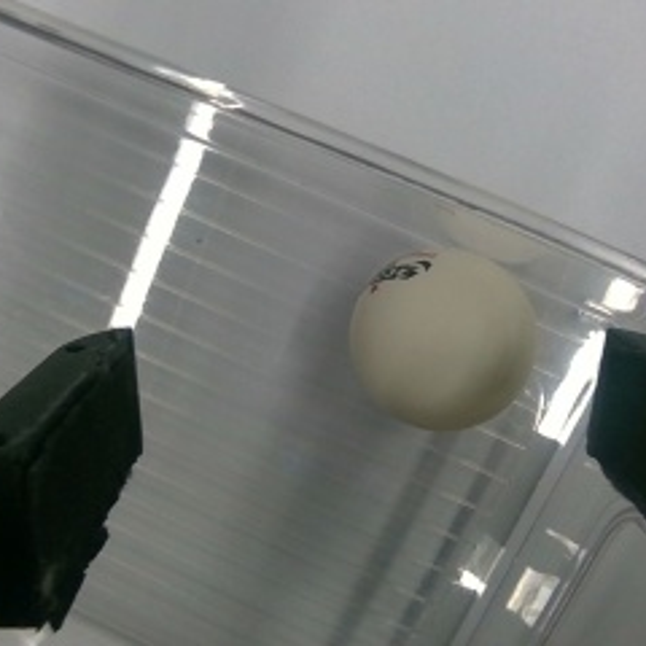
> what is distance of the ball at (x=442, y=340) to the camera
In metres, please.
Around 0.115 m.
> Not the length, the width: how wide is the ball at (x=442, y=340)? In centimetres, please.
Roughly 3.8 cm.
